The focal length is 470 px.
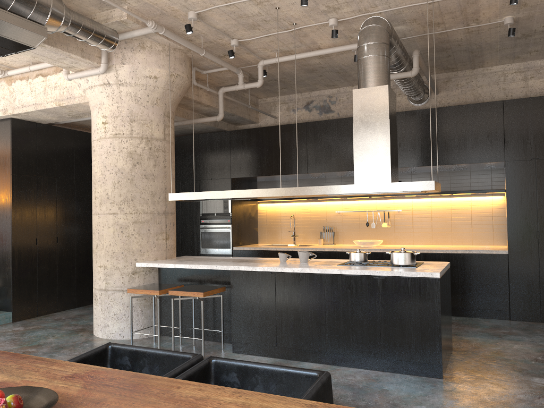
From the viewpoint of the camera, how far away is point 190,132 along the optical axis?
30.4 feet

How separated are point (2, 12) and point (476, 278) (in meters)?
6.33

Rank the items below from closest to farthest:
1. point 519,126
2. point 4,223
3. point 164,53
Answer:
point 164,53
point 519,126
point 4,223

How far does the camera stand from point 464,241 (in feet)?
25.0

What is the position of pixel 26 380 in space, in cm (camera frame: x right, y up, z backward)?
(-112, -81, -216)

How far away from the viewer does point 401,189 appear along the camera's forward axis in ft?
15.0

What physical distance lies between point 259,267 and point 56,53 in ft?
10.6

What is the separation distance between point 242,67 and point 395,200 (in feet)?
11.1

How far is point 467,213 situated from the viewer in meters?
7.60

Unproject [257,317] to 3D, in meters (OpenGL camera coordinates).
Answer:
(-0.16, -1.20, -5.00)

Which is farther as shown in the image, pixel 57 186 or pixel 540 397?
pixel 57 186

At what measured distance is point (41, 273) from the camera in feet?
24.1

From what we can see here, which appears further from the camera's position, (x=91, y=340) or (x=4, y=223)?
(x=4, y=223)

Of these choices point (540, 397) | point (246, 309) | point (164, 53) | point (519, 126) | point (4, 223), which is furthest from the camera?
point (4, 223)

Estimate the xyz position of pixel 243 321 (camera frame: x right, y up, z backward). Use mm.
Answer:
(-312, -1262, -5074)

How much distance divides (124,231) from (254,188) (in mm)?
3698

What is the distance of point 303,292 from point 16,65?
513 centimetres

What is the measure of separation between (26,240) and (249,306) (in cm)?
410

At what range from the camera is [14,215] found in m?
6.96

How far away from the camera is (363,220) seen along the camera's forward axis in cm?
834

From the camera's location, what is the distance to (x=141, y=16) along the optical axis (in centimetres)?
532

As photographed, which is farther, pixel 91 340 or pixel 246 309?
pixel 91 340

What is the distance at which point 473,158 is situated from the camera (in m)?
6.65
